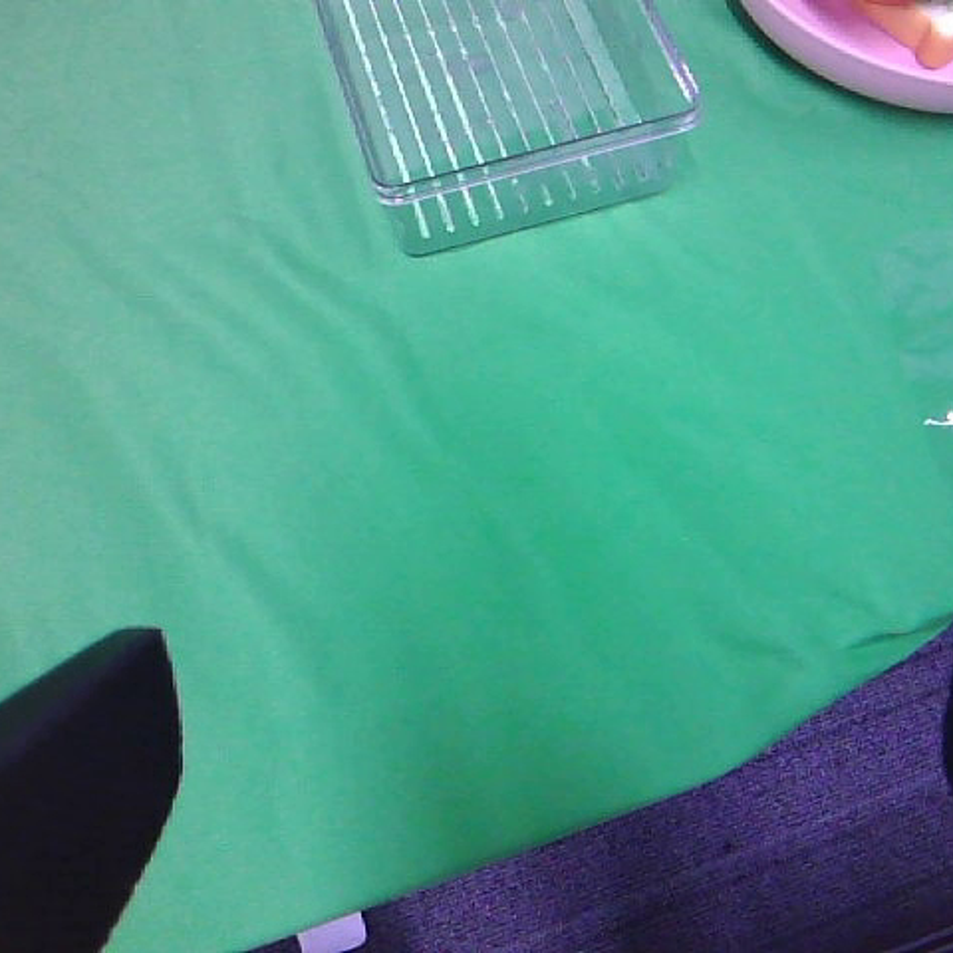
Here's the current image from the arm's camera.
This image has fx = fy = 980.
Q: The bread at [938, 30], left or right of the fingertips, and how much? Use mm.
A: 172 right
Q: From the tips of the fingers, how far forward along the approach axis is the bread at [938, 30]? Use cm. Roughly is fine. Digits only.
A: 37
